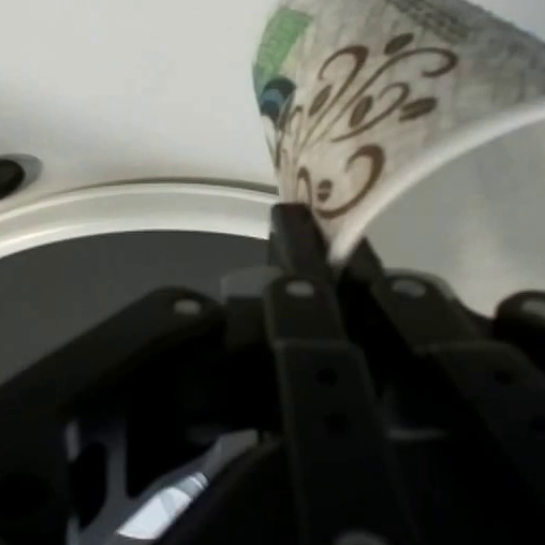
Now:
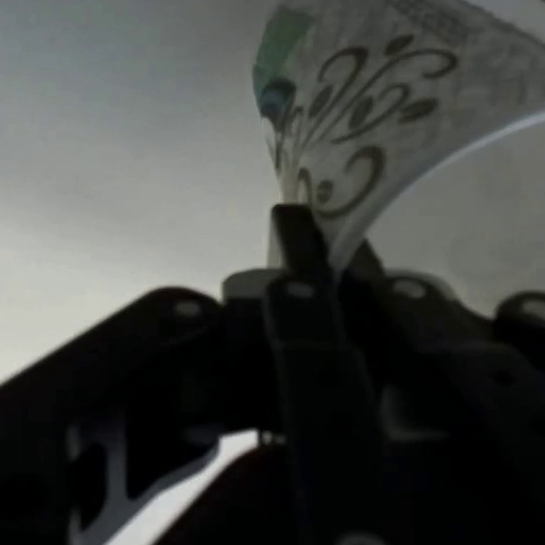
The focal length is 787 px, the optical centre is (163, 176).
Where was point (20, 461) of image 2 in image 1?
on the gripper
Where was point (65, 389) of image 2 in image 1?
on the gripper
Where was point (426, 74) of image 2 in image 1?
moved
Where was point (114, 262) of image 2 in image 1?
out of view
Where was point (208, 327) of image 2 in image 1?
on the gripper
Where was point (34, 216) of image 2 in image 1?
out of view
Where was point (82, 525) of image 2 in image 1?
on the gripper
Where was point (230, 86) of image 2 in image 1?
out of view
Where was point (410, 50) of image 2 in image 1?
moved
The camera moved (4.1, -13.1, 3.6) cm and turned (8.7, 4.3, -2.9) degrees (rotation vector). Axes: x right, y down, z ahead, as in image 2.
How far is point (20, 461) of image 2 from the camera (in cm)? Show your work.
In image 1: it moves with the camera, so can't triangulate
Estimated depth ≈ 8.9 cm
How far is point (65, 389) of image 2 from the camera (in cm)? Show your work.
In image 1: it moves with the camera, so can't triangulate
Estimated depth ≈ 10.1 cm
